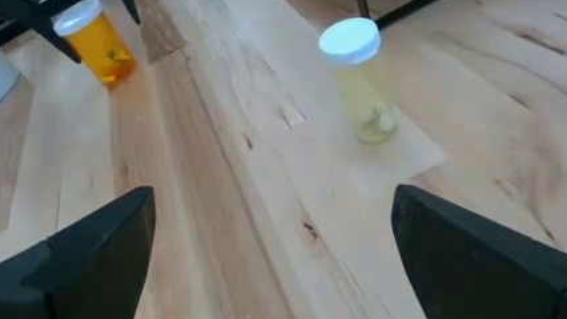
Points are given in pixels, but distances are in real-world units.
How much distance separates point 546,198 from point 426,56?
11.0 cm

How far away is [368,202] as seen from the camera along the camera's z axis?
0.211m

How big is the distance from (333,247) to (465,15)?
0.570 feet

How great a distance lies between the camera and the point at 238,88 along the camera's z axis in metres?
0.306

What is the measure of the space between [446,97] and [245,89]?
0.131 meters

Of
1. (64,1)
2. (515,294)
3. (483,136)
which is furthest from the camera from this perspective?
(64,1)

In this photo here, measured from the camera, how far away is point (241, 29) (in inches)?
14.15

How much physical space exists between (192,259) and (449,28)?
8.03 inches

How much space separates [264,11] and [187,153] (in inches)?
6.29

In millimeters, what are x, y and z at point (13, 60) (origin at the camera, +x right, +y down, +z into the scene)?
(-348, -127, 512)

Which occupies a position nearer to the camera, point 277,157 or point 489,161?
point 489,161

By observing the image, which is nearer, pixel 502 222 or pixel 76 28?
pixel 502 222

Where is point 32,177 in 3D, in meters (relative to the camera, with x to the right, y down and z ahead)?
(-0.198, 0.015, 0.321)

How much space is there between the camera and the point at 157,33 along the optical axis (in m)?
0.412

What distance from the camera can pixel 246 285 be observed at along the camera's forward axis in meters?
0.203

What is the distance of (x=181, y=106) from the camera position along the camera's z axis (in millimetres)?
314

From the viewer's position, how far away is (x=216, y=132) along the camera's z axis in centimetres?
28.2

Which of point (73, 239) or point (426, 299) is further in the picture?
point (426, 299)

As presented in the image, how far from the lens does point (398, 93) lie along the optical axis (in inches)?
9.86

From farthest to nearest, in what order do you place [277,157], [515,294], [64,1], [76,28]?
1. [64,1]
2. [76,28]
3. [277,157]
4. [515,294]

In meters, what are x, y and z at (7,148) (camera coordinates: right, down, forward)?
(-0.252, -0.010, 0.367)

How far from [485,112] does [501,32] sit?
0.206 feet

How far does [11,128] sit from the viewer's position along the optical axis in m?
0.389
